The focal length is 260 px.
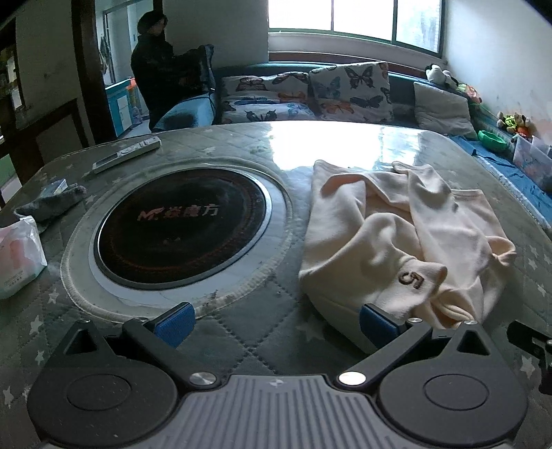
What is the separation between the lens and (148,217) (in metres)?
0.29

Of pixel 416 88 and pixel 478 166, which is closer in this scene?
pixel 478 166

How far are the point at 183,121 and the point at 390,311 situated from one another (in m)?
1.27

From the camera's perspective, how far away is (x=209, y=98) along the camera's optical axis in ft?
4.50

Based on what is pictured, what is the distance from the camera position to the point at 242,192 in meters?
0.33

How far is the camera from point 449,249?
200 millimetres

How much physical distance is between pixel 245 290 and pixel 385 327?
13.1cm

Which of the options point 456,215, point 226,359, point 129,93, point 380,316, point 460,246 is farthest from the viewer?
point 129,93

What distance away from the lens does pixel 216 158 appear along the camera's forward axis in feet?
1.34

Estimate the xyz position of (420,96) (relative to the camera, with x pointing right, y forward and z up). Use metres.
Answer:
(1.120, 1.554, 1.162)

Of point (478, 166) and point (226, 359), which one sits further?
point (478, 166)

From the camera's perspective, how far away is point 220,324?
0.19 metres

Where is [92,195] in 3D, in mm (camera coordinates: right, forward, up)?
(-318, 345, 81)

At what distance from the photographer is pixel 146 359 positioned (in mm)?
72

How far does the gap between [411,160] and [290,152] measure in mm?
228

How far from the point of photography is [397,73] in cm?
157.5

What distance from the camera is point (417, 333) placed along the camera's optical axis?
0.271 feet

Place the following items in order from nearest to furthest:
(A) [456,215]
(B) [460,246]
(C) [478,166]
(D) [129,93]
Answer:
(B) [460,246], (A) [456,215], (C) [478,166], (D) [129,93]

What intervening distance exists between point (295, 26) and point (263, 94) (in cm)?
122.6

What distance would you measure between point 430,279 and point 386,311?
3.8 centimetres

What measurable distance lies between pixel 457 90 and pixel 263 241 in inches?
96.54

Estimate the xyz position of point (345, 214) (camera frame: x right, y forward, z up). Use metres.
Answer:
(0.058, 0.218, 0.025)

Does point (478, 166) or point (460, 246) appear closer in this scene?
point (460, 246)
